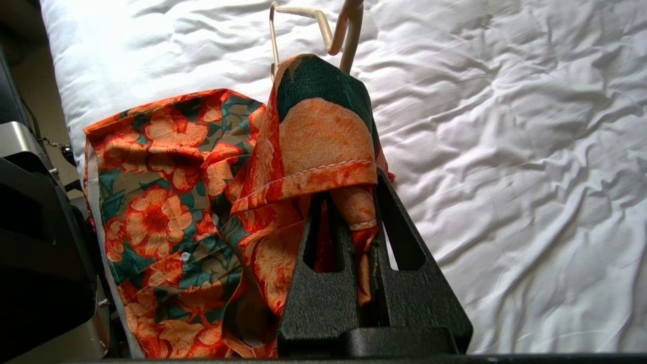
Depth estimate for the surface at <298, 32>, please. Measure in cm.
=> 56.7
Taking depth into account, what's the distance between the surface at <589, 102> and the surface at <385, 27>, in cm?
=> 36.2
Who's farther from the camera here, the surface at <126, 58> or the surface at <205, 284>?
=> surface at <126, 58>
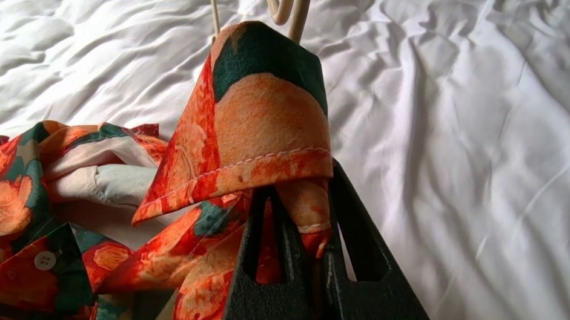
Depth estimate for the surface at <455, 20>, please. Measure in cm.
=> 45.6
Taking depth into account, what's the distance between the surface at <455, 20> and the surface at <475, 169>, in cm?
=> 21.2
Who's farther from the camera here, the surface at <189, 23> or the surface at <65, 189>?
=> surface at <189, 23>
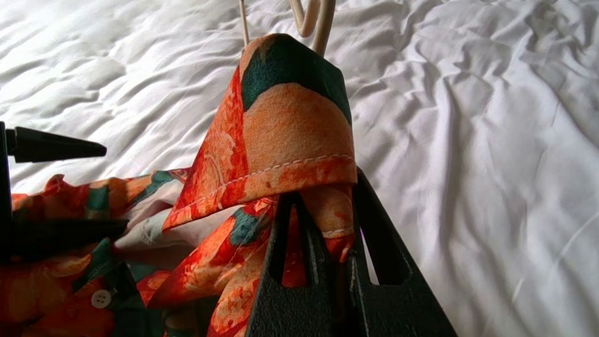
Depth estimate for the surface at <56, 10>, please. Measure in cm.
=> 61.5
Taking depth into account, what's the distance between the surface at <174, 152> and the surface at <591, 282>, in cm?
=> 38.4
